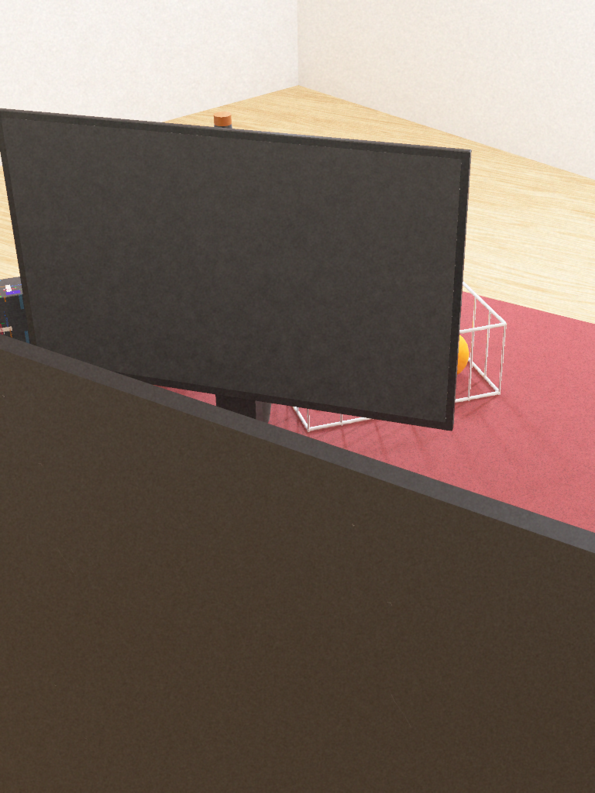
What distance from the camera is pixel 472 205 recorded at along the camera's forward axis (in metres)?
4.17

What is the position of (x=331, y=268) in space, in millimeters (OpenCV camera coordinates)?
(40, -149, 1322)

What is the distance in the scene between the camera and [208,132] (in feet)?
4.21

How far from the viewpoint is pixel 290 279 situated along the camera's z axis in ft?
4.42

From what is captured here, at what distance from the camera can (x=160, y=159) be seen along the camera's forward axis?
1.32m

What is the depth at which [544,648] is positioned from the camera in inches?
30.98

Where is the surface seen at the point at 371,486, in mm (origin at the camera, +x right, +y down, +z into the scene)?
(52, 64, 805)

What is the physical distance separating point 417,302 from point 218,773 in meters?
0.56

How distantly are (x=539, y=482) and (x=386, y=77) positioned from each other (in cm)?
379.9

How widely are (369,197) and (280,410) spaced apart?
0.52 metres

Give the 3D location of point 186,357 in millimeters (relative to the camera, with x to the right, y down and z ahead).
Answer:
(-142, -50, 1452)

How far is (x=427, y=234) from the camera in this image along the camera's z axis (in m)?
1.26

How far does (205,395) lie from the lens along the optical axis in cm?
175.2

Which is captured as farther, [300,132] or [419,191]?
[300,132]

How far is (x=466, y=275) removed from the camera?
12.056 feet

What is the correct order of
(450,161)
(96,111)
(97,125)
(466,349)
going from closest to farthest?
(450,161) → (97,125) → (466,349) → (96,111)

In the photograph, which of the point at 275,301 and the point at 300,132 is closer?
the point at 275,301

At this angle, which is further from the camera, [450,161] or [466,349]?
[466,349]

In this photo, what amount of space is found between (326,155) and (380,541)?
565mm

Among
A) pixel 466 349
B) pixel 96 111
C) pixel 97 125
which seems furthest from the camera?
pixel 96 111

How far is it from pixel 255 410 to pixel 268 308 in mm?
160

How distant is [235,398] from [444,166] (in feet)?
1.40

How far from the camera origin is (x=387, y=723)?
91.6cm
